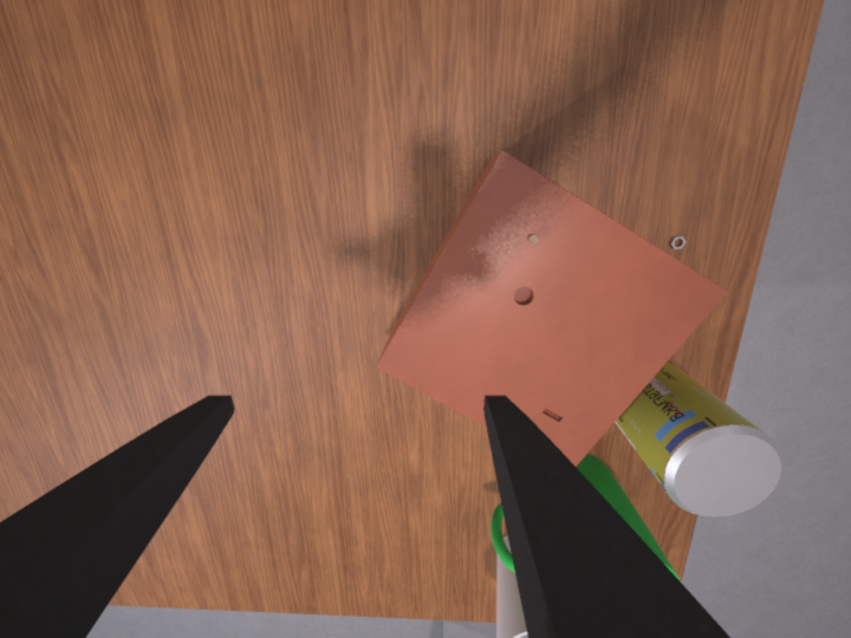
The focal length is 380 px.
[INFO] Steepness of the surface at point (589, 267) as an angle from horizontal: 0 degrees
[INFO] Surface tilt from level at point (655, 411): 90 degrees
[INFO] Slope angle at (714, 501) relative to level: 0 degrees
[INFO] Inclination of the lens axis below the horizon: 72 degrees
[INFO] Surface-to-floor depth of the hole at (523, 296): 1.0 cm
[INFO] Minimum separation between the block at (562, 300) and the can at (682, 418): 2.4 cm
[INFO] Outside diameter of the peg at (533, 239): 0.5 cm
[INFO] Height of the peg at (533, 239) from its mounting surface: 0.7 cm
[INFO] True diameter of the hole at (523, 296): 1.3 cm
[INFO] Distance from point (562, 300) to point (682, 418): 11.9 cm
